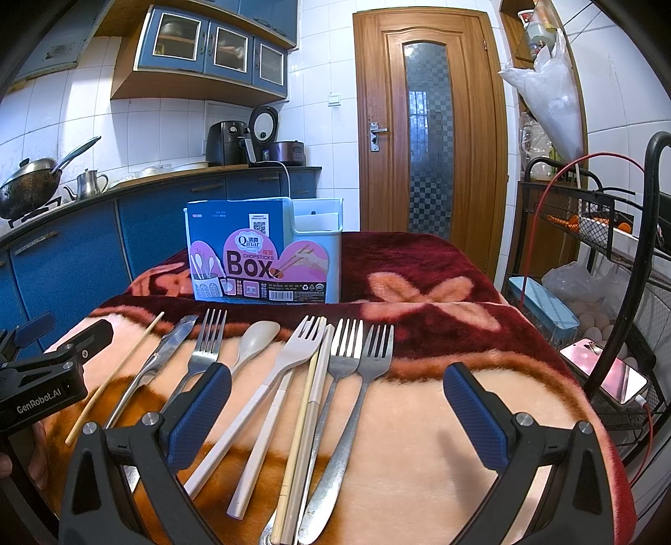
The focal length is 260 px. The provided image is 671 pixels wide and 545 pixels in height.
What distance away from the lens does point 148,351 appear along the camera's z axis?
7.46 inches

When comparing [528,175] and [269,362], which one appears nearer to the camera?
[269,362]

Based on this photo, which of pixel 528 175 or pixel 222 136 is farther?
pixel 222 136

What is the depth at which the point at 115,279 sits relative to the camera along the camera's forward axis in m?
0.543

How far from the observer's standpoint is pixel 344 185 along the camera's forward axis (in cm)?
149.5

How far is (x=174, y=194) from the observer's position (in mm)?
682

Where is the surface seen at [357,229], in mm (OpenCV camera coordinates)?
(135, -389, 1587)

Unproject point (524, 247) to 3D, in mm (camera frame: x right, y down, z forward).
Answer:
(791, -183, 857)

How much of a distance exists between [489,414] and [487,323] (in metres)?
0.177

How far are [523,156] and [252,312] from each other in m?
1.320

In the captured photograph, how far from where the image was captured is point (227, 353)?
0.194 meters

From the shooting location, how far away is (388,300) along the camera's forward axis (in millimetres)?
310

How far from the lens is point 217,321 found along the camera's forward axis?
0.228m

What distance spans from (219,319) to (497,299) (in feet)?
1.057

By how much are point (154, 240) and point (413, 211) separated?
1.286m

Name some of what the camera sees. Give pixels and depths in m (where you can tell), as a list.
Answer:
- white fork (289, 360): 0.175 m
- wire rack (607, 234)
- phone (624, 379)
- beige spoon (256, 342): 0.202 m
- steel fork (203, 352): 0.191 m
- wooden door (427, 138): 1.172 m

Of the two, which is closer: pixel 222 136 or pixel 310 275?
pixel 310 275

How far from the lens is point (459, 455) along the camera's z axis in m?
0.106
